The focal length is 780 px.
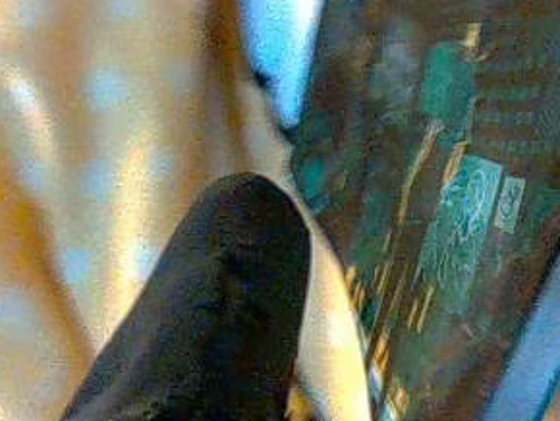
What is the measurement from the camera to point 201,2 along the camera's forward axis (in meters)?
0.262

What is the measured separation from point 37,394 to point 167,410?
7.10 inches

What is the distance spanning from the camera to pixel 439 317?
13.3 centimetres

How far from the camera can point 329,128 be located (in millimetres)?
208

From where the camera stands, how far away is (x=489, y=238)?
0.378 feet

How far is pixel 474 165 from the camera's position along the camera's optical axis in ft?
0.402

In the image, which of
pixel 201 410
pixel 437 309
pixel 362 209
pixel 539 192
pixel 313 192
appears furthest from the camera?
pixel 313 192

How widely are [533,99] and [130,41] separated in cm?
16.4

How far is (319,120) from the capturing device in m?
0.216

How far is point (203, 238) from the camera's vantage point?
85 millimetres

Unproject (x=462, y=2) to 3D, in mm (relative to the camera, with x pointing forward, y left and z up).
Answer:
(129, -31, 35)

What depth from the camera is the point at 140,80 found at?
240 mm

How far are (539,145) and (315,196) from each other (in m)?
0.121

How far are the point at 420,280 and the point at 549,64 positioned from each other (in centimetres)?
5.6

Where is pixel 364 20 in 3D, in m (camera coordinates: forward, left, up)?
(0.180, -0.020, 0.044)

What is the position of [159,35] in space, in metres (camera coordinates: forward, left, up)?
(0.247, 0.036, 0.054)

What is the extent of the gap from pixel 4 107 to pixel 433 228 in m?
0.142

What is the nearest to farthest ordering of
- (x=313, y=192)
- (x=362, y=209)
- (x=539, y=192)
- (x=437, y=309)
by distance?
(x=539, y=192) → (x=437, y=309) → (x=362, y=209) → (x=313, y=192)

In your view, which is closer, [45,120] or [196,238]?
[196,238]

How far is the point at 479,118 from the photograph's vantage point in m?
0.122

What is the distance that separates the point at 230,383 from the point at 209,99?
7.80 inches

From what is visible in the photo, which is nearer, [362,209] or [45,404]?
[362,209]

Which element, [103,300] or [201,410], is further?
[103,300]
